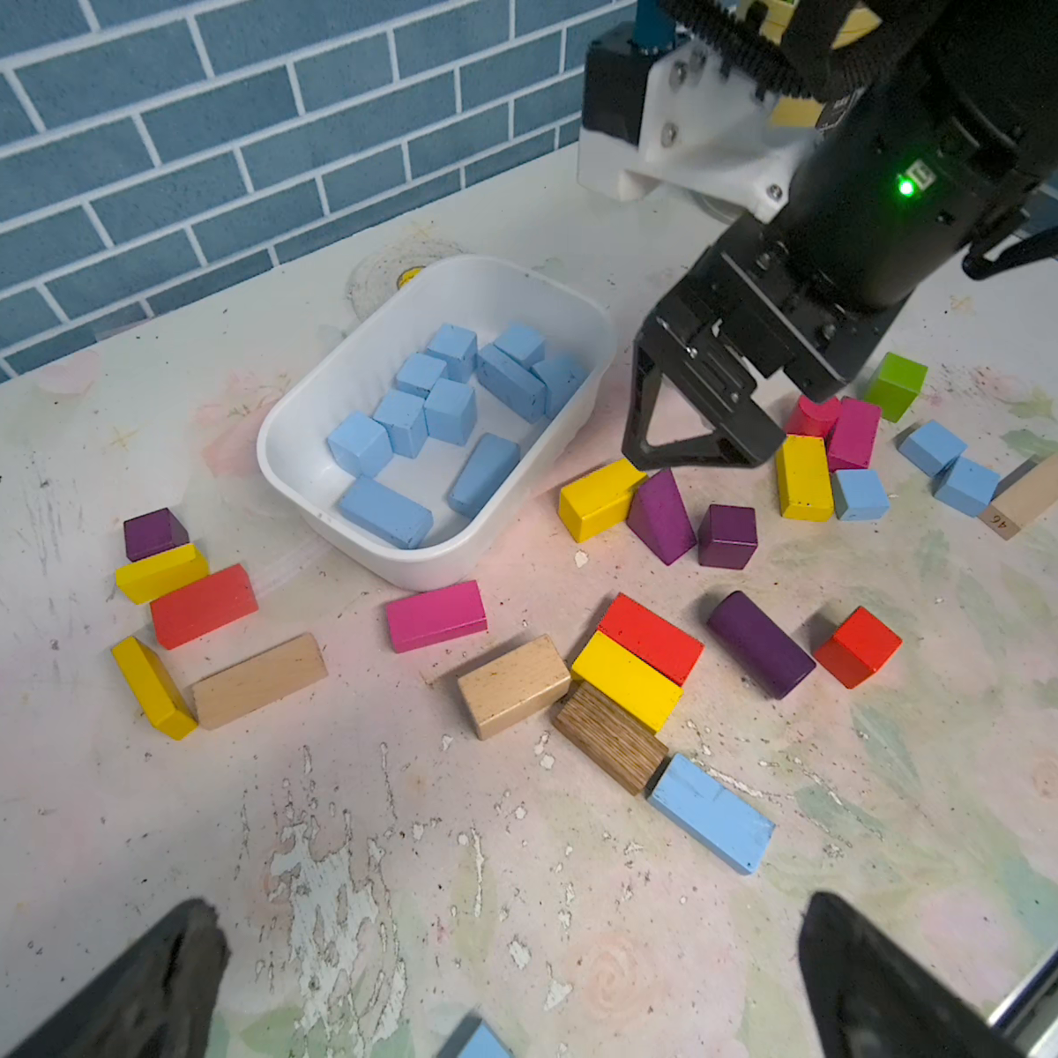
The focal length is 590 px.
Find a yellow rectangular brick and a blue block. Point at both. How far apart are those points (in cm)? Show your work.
Yellow rectangular brick: at (158, 575), depth ≈ 38.0 cm
Blue block: at (687, 795), depth ≈ 31.5 cm
Difference across the image ≈ 33.8 cm
Depth difference = 38.0 - 31.5 = 6.5 cm
Total distance = √(difference across the image² + depth difference²) = √(33.8² + 6.5²) = 34.4 cm
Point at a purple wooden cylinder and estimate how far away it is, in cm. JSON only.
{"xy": [746, 629], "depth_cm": 34.8}
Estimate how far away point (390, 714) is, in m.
0.35
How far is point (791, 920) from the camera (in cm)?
30.3
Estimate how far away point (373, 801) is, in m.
0.33
